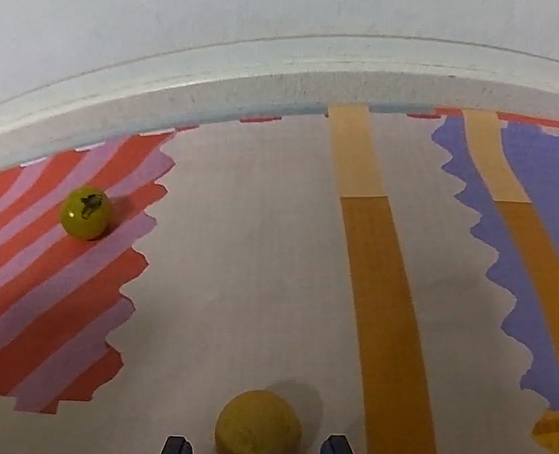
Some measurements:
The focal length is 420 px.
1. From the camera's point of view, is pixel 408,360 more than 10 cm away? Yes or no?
Yes
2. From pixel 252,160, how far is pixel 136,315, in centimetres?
Approximately 11.2 cm
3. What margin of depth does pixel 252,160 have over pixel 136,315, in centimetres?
Approximately 6.9 cm
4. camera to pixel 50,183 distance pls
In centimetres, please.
Approximately 25.7 cm
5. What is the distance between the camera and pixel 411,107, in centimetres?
Approximately 24.9 cm
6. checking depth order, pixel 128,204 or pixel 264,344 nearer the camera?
Pixel 264,344
